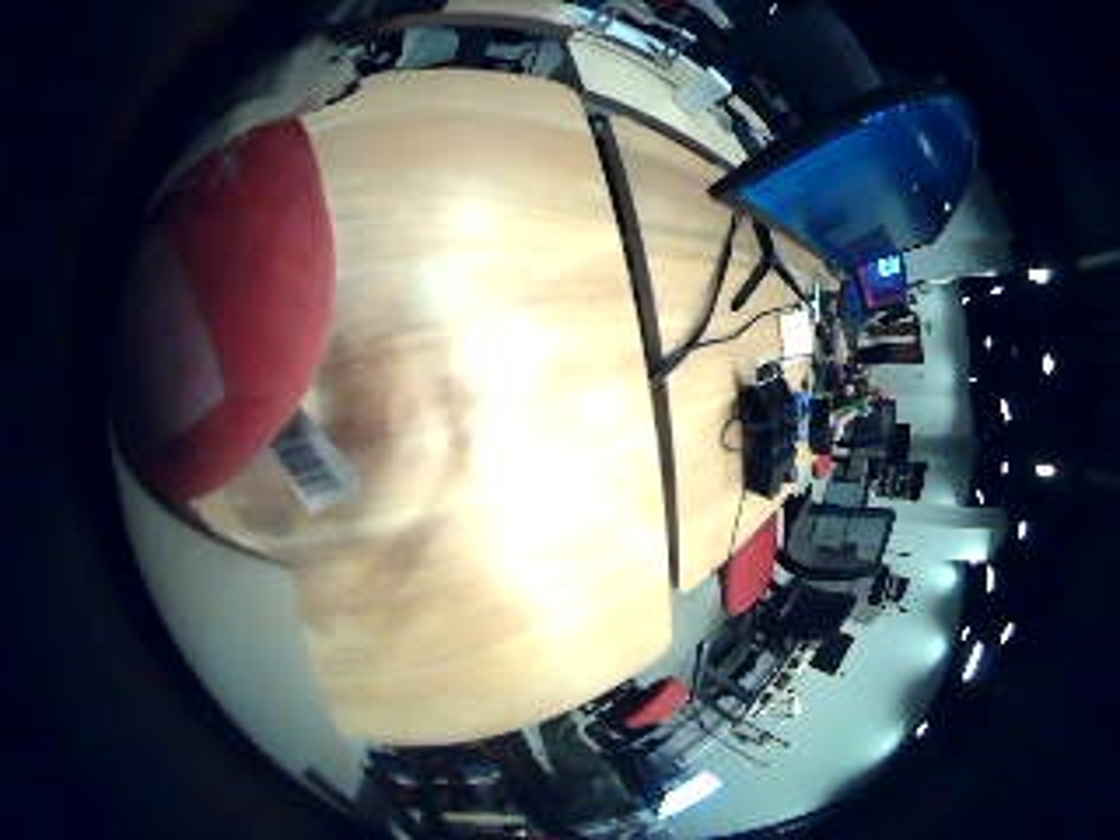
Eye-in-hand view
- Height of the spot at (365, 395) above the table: 0.0 in.
